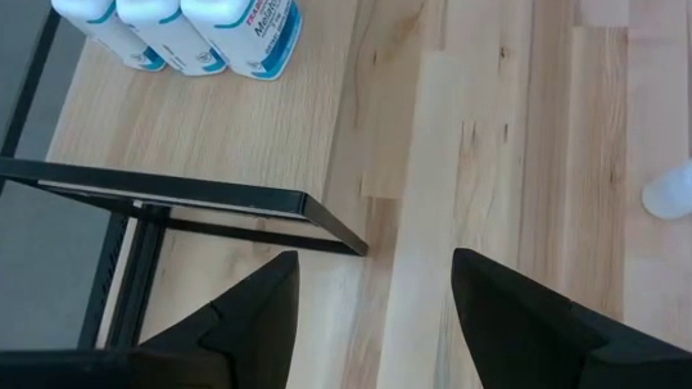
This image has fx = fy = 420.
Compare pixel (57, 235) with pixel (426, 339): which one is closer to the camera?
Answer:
pixel (426, 339)
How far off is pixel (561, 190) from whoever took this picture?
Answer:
344 mm
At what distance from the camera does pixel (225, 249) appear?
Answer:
390 mm
